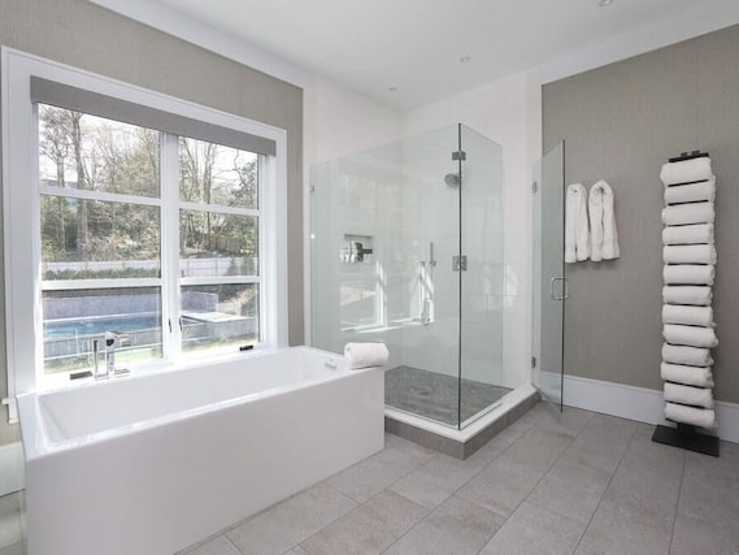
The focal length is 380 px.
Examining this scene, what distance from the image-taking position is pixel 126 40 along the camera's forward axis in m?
2.33

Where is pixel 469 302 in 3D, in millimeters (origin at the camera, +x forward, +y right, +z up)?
(2813, 733, -181)

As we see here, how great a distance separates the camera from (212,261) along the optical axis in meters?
2.88

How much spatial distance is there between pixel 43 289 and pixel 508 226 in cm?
344

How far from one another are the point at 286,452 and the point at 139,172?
2.02 m

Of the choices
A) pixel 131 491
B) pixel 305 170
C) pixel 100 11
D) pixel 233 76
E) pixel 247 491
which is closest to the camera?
pixel 131 491

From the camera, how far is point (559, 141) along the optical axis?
10.6 ft

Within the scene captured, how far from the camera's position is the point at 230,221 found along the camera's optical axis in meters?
2.99

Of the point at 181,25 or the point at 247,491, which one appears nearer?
the point at 247,491

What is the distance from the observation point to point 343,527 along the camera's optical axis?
5.65 feet

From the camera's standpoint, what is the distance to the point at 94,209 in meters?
2.33

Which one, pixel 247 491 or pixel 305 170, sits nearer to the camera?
pixel 247 491

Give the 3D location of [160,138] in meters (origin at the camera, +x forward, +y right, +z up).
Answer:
(2.61, -1.43, 0.95)

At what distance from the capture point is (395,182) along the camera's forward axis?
3241mm

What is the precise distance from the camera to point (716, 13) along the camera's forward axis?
2520 millimetres

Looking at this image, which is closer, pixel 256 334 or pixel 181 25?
pixel 181 25

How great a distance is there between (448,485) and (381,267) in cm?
177

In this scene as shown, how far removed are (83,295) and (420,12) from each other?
277 cm

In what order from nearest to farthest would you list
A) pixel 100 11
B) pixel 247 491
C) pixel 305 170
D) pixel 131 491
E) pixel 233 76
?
pixel 131 491 → pixel 247 491 → pixel 100 11 → pixel 233 76 → pixel 305 170

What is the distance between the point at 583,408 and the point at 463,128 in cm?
243

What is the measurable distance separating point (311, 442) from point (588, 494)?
1459 millimetres

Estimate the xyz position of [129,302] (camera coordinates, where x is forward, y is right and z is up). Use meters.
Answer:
(2.46, -1.55, -0.16)

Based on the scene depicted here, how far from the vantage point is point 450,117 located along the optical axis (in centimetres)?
391
